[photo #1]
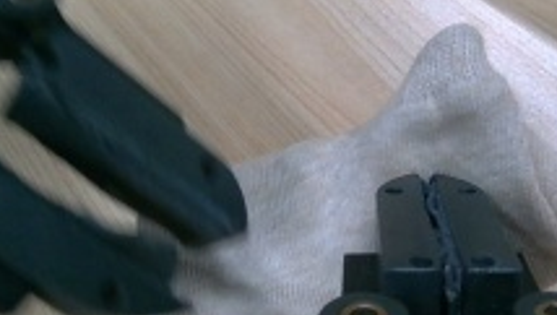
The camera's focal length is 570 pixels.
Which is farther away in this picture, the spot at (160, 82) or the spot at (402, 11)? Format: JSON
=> {"estimate": "spot at (160, 82)"}
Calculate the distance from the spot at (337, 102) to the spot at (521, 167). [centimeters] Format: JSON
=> {"estimate_cm": 8.3}
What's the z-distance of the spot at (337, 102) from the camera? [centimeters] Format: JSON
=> {"estimate_cm": 16.3}
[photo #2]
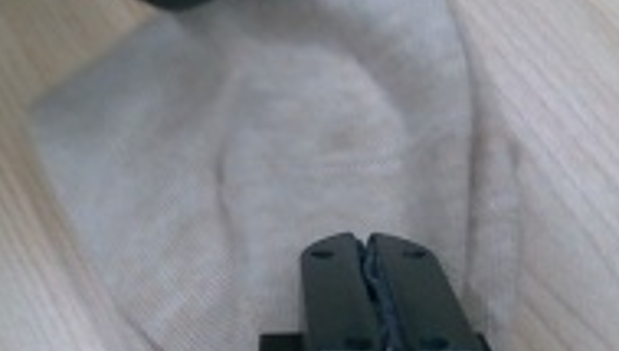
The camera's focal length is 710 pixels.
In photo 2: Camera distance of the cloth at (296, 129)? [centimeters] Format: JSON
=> {"estimate_cm": 14.7}
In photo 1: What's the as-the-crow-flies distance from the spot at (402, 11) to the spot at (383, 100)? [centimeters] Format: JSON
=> {"estimate_cm": 3.1}
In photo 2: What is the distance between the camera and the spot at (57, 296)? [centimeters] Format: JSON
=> {"estimate_cm": 14.3}
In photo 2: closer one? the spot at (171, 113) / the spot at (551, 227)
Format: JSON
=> {"estimate": "spot at (551, 227)"}
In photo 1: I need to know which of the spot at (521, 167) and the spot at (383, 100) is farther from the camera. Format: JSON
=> {"estimate": "spot at (383, 100)"}
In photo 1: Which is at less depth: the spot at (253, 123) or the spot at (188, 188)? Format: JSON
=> {"estimate": "spot at (188, 188)"}
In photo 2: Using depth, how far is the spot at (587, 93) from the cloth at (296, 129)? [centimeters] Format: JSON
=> {"estimate_cm": 5.9}
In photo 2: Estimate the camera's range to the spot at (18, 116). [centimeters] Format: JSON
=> {"estimate_cm": 16.4}
